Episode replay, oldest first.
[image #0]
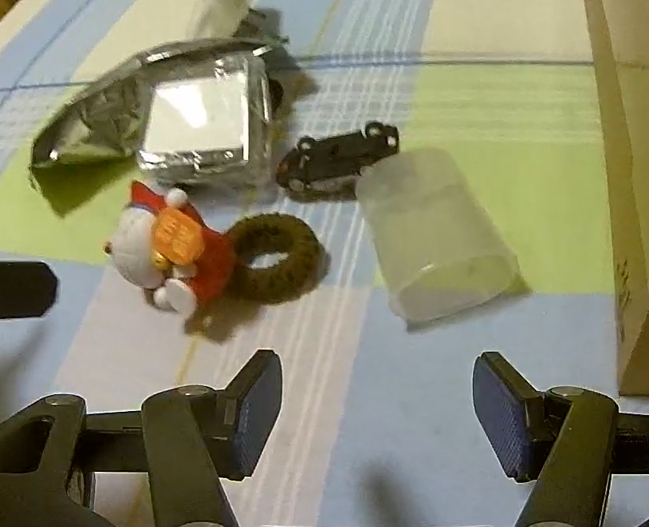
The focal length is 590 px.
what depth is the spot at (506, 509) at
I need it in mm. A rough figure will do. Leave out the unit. 198
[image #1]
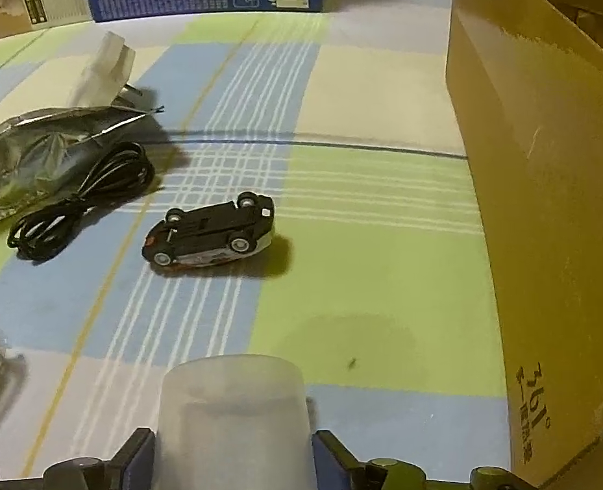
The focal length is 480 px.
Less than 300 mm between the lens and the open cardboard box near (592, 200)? Yes.
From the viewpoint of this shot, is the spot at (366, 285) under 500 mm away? Yes.
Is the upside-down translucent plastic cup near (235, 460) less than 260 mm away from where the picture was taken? Yes.
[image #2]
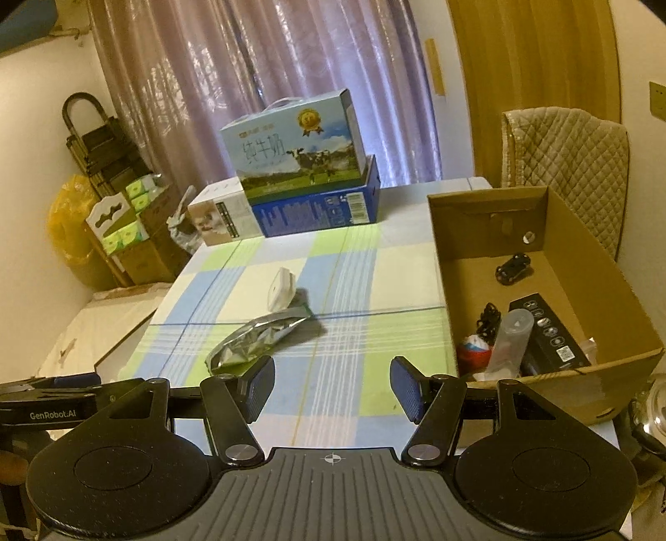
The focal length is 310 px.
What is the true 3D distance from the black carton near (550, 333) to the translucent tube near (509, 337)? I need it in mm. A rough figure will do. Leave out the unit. 56
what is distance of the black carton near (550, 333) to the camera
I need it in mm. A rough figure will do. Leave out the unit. 268
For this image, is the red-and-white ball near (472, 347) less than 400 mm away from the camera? Yes.
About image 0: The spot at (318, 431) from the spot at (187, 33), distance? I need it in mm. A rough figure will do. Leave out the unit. 317
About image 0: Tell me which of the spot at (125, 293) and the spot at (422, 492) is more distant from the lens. spot at (125, 293)
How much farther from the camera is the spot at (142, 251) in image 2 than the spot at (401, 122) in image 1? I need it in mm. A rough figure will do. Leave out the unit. 914
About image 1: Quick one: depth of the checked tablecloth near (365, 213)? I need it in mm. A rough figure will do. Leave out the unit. 265
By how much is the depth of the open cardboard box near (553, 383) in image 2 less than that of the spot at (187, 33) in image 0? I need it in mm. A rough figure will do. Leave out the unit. 227
